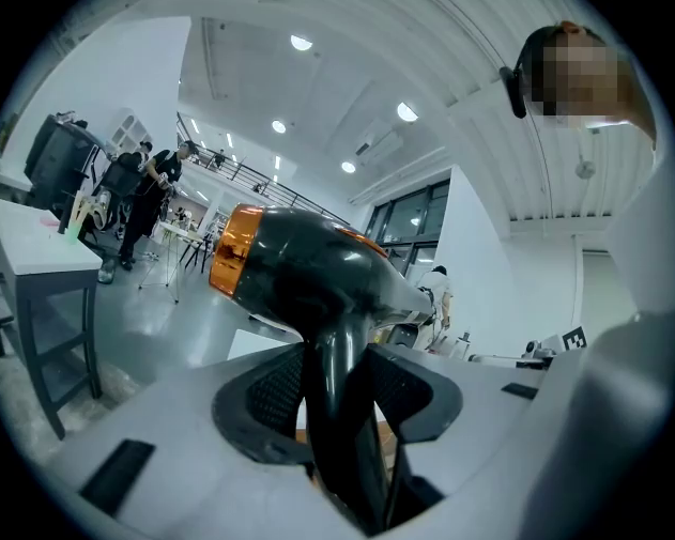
the spot at pixel (378, 142) observed depth:
4.03 meters
nearer the camera, the spot at pixel (255, 148) or the spot at pixel (370, 152):
The spot at pixel (370, 152)
spatial distance the spot at pixel (255, 148) to the spot at pixel (370, 152):
5.20 meters
line length the spot at pixel (454, 244) to the spot at pixel (301, 176):
6.60 meters
the spot at pixel (301, 176) camera depth:
6.47 meters
the spot at pixel (204, 309) depth (from camera):
1.43 meters
the spot at pixel (458, 242) camera depth:
2.45 meters
